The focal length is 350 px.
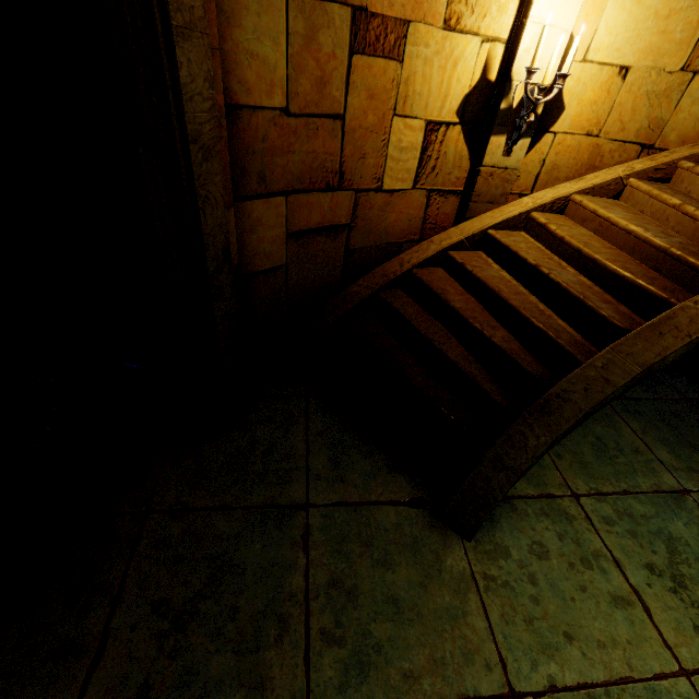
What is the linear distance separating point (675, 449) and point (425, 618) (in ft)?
10.4

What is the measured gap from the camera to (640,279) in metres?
2.65

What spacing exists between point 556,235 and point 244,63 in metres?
3.08

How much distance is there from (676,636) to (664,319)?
80.2 inches

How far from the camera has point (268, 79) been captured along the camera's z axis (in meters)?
2.44

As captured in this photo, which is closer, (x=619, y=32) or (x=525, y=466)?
(x=525, y=466)

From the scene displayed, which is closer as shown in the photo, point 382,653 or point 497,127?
point 382,653

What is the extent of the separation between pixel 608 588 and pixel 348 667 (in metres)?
1.86

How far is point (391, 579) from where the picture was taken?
7.56 ft

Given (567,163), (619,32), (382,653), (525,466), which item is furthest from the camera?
(567,163)

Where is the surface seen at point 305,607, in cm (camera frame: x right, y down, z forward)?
(-27, 157, 213)

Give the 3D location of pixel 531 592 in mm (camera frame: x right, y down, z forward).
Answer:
(1216, 1626, 2338)

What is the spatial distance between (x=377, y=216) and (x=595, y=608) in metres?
3.73

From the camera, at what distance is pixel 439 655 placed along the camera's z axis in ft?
6.64

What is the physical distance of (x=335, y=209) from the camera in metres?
3.45

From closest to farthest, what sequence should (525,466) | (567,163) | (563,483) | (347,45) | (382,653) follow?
(382,653)
(525,466)
(347,45)
(563,483)
(567,163)

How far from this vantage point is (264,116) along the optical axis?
8.39 feet

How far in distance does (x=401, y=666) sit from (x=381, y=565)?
1.70 feet

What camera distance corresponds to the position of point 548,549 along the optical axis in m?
2.57

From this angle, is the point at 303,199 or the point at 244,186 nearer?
the point at 244,186

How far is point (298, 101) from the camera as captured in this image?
2.68 metres

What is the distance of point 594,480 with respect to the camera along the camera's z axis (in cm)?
310

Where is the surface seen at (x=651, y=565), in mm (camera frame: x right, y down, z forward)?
(2223, 1588, 2572)
